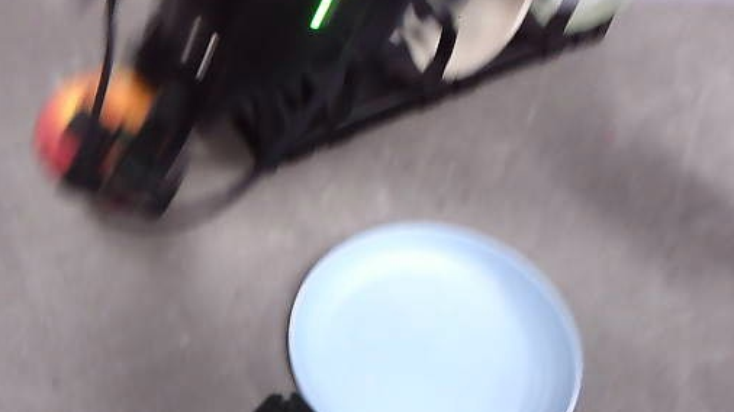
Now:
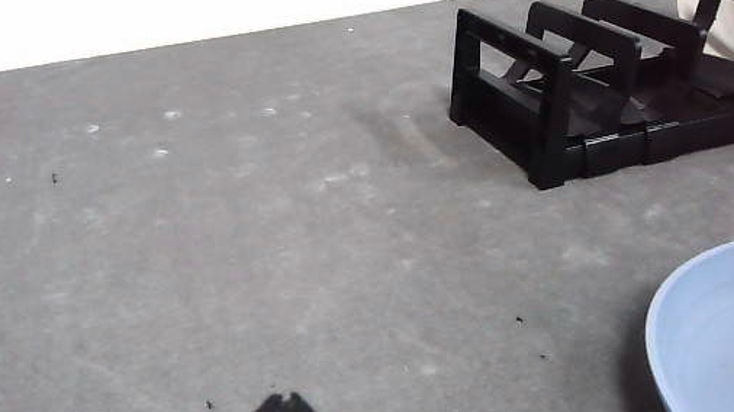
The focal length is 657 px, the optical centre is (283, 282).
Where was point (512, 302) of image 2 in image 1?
[235, 278]
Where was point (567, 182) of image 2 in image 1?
[279, 168]
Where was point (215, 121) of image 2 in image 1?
[13, 95]
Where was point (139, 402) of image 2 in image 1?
[8, 383]
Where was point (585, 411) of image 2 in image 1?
[264, 355]
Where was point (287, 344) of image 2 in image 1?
[97, 328]
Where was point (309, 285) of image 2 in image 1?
[107, 276]
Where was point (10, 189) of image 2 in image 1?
out of view
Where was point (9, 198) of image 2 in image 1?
out of view
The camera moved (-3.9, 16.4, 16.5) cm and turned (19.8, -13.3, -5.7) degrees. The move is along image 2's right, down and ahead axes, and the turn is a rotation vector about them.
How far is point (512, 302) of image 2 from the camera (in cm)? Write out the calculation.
Match in image 1: (235, 278)
Lens distortion: small
Corrected for the turn = (235, 278) rotated by (-19.8, 13.3, 5.7) degrees = (380, 519)
Shift in y = 519 - 302 = 217 px
Pixels from centre = 519 - 282 = 237 px
Depth = (focal length · move down - pixels from centre · move ahead) / shift = (657 · 16.4 - 237 · 16.5) / 217 = (10774.8 - 3910.5) / 217 = 6864.3 / 217 = 31.6 cm
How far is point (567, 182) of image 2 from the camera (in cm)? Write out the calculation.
Match in image 1: (279, 168)
Lens distortion: small
Corrected for the turn = (279, 168) rotated by (-19.8, 13.3, 5.7) degrees = (436, 406)
Shift in y = 406 - 182 = 224 px
Pixels from centre = 406 - 282 = 124 px
Depth = (focal length · move down - pixels from centre · move ahead) / shift = (657 · 16.4 - 124 · 16.5) / 224 = (10774.8 - 2046) / 224 = 8728.8 / 224 = 39.0 cm
